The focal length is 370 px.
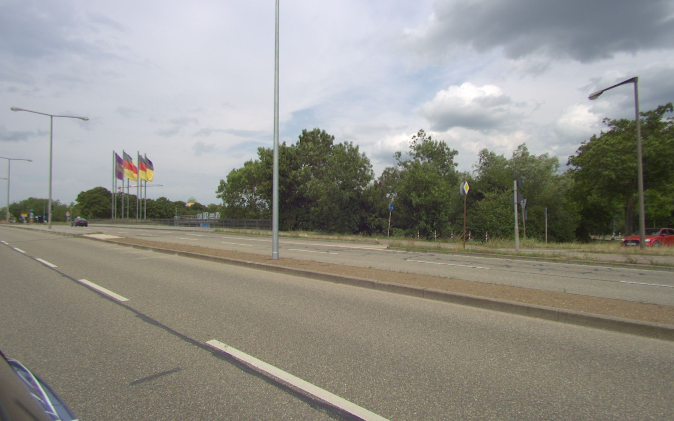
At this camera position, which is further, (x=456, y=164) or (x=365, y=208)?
(x=456, y=164)

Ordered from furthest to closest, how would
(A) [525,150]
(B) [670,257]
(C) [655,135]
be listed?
1. (A) [525,150]
2. (C) [655,135]
3. (B) [670,257]

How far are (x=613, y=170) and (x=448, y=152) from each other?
19.7m

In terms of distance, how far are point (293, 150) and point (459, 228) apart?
17.4 metres

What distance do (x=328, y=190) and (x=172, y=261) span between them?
935 inches

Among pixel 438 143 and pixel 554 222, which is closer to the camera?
pixel 554 222

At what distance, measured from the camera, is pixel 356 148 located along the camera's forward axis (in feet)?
107

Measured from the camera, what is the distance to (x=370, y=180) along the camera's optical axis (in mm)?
31499

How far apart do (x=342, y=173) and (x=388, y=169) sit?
11.8 meters

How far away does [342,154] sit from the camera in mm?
32908

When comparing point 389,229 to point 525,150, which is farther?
point 525,150

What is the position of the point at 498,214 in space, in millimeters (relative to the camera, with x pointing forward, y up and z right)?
(30081, -280, 13063)

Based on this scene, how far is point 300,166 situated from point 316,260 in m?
23.5

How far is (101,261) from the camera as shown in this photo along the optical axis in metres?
11.5

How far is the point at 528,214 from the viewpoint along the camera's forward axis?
102 ft

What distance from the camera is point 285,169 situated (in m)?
33.2

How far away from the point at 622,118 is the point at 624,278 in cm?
2598

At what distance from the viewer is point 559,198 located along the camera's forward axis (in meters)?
32.4

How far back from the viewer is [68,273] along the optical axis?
921 cm

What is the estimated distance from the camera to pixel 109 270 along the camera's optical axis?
9.49 m

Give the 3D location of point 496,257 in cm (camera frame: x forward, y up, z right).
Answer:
(1421, -174, 609)

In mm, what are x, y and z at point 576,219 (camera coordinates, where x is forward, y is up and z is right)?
(37786, -937, 24370)

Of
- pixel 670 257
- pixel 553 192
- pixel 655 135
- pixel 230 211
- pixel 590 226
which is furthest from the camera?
pixel 590 226
